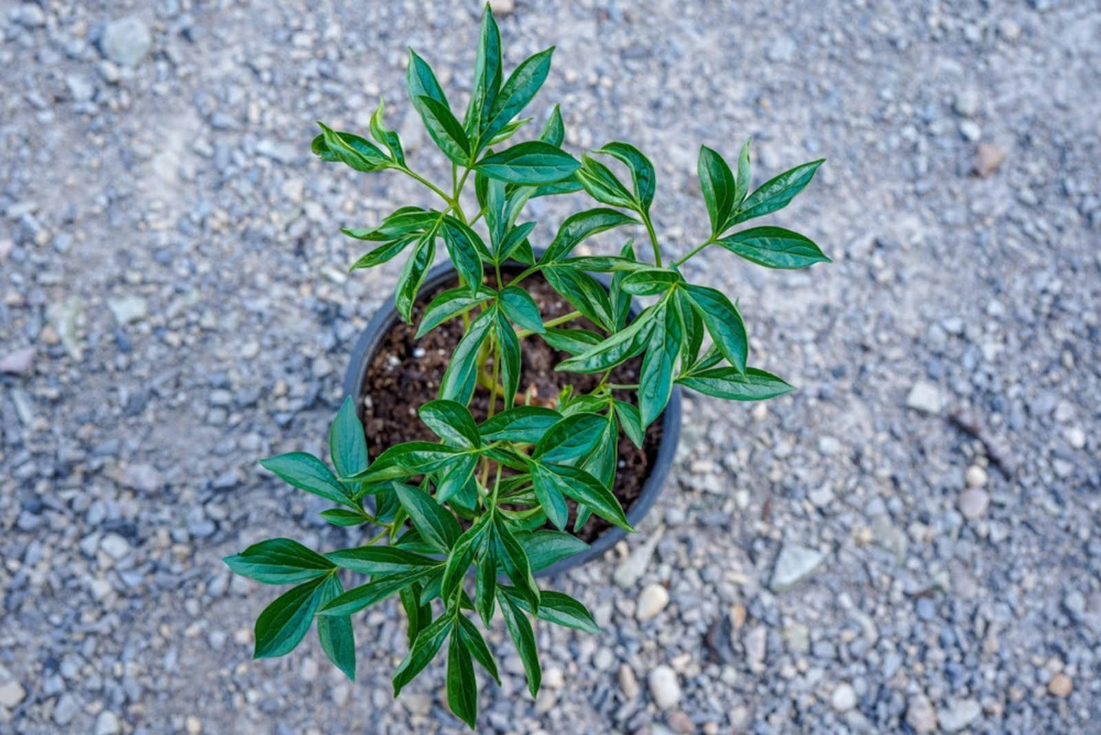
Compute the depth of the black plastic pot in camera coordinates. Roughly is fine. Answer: 96 centimetres
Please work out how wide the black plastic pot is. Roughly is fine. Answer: 21 centimetres
